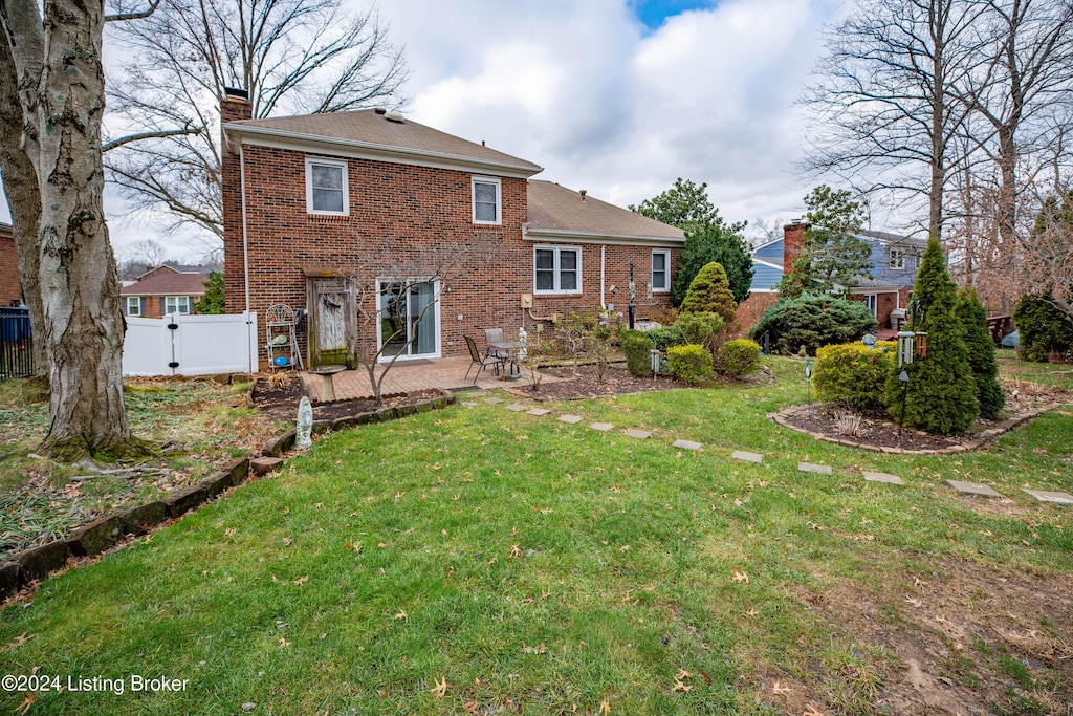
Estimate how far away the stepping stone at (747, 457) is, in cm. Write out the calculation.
Opposite edges: (732, 453), (762, 459)
Real span ≈ 34.1 cm
Apparent span = √((762 − 732)² + (459 − 453)²) = 31 px
Focal length ≈ 510 px
Depth = focal length × real span / apparent span = 510 × 34.1 / 31 = 561.0 cm
